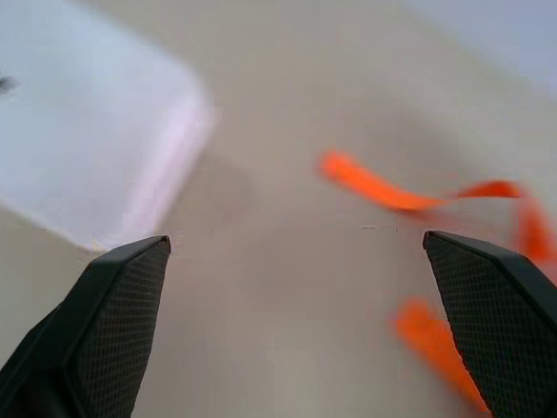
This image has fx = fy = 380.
Prompt: How far off is point [530, 374] from point [94, 274], in inches? Round it.
Response: 3 inches

Prompt: How far off is point [57, 350] from point [532, 367], in inches? Round it.
Response: 3 inches

Prompt: How far off is point [478, 303] from point [105, 299], in inches? Round it.
Response: 3 inches

Prompt: Where along the depth axis is point [57, 350], counting from the camera, in inches? Round it.
Response: 2 inches

Prompt: the depth at point [478, 303], in inches? Round it.
Response: 3 inches

Prompt: Estimate the camera's range to point [468, 334]. Measure in inches. Round it.
Response: 3 inches

Prompt: Say whether point [94, 274] is located less than 7 inches from the camera that shot this. (yes/no)
Response: yes

